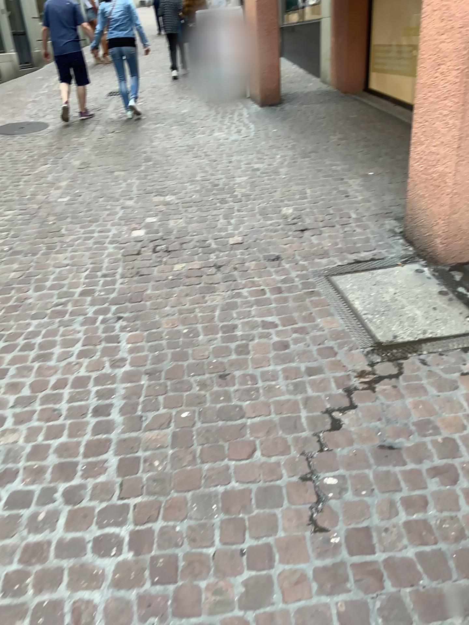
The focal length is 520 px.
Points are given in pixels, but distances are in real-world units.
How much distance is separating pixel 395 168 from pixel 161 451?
3.58 metres

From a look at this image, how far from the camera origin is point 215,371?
2.39m

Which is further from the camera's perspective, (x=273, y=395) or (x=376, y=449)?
(x=273, y=395)

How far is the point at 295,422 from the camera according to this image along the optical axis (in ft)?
6.76

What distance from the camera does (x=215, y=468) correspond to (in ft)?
6.18

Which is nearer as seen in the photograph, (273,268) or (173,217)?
(273,268)

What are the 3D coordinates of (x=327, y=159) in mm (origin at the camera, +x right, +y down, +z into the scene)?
(889, -1393, 4914)

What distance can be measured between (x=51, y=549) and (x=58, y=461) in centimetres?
38

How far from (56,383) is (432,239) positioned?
2.26m

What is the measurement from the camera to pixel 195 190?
451 cm

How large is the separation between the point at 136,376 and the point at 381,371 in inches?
43.4

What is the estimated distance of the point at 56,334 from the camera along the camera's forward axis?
2.74 metres

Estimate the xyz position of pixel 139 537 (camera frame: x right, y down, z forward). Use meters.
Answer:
(-0.30, 0.74, 1.67)

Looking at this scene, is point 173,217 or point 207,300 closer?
point 207,300

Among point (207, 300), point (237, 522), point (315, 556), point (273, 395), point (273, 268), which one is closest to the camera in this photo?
point (315, 556)

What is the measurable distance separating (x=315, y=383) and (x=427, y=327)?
2.31 ft

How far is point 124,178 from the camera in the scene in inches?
194

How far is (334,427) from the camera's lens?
202 cm

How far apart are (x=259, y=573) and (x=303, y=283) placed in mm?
1778

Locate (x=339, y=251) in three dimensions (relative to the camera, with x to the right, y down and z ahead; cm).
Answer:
(68, -35, 333)

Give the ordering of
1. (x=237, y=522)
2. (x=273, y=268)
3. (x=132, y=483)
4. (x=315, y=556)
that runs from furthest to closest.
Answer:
(x=273, y=268)
(x=132, y=483)
(x=237, y=522)
(x=315, y=556)

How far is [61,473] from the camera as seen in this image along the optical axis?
1917 mm

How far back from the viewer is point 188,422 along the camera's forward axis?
2.11 meters
